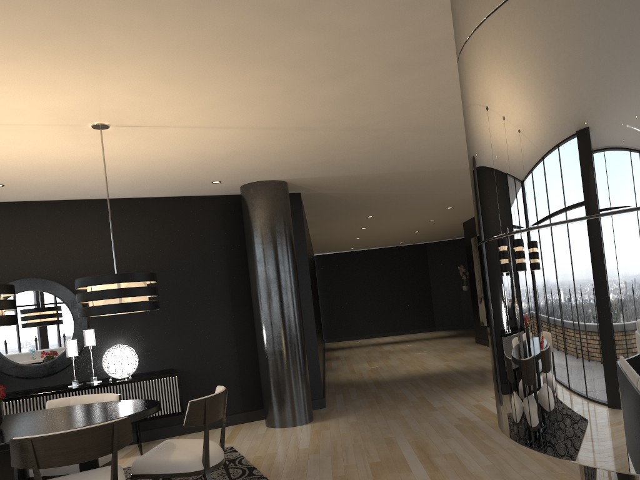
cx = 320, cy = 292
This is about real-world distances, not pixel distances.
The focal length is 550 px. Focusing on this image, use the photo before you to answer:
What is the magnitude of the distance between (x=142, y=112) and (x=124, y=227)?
271 centimetres

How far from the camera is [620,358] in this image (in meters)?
1.25

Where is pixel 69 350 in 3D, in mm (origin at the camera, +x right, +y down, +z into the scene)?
(-2537, 588, 5591)

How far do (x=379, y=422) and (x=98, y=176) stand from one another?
3726 millimetres

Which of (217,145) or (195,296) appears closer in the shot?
(217,145)

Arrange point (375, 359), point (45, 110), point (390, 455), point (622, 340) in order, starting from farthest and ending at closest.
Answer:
point (375, 359) → point (390, 455) → point (45, 110) → point (622, 340)

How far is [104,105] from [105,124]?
0.34 m

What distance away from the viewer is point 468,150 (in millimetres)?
1759

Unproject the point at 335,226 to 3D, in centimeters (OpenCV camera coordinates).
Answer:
(30, -129, 1071)

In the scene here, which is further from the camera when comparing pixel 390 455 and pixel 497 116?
pixel 390 455

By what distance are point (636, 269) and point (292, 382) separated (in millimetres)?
5080

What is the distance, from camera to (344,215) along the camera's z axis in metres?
9.36

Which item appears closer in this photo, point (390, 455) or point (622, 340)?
point (622, 340)

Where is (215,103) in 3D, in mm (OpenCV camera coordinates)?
(-692, -1261, 3671)

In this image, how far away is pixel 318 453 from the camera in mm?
4921

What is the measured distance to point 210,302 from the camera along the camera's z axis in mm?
6487

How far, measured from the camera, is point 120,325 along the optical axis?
610 cm

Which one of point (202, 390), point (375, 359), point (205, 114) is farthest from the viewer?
point (375, 359)

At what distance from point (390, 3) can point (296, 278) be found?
3.87m

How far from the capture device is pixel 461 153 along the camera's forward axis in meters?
5.84

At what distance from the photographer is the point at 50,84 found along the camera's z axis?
311cm

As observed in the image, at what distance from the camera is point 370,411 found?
21.1ft

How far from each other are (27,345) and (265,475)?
305 cm
